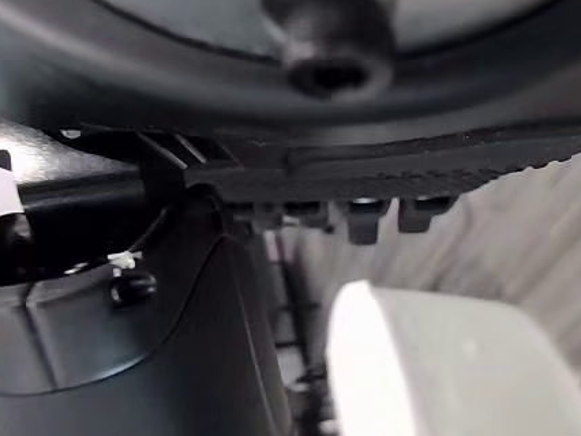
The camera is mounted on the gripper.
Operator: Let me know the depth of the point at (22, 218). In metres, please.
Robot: Approximately 0.068 metres
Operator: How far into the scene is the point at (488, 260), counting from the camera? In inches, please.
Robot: Approximately 39.6 inches
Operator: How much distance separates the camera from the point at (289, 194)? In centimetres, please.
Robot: Approximately 7.8 centimetres
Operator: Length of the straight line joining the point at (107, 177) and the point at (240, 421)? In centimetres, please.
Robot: Approximately 4.6 centimetres
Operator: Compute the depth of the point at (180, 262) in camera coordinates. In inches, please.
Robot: Approximately 2.5 inches
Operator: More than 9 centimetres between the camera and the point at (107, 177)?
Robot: No
